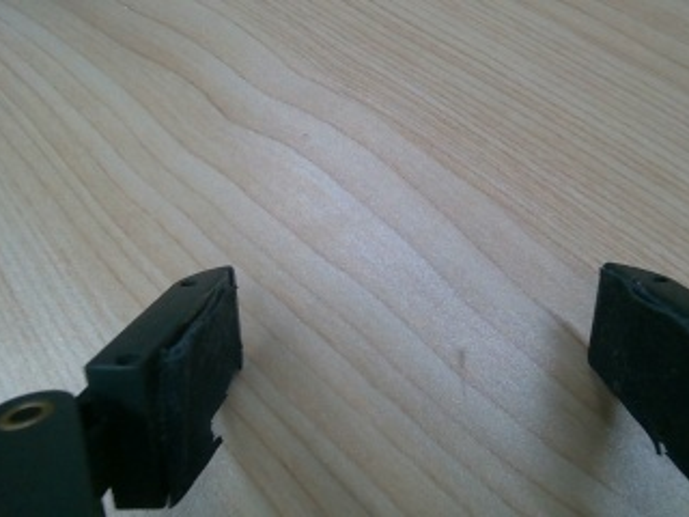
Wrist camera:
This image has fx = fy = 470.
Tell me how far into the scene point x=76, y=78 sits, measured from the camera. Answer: Roughly 6.0 in.
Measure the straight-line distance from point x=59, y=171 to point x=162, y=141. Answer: Roughly 1.1 in.
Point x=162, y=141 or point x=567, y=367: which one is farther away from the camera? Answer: Point x=162, y=141.
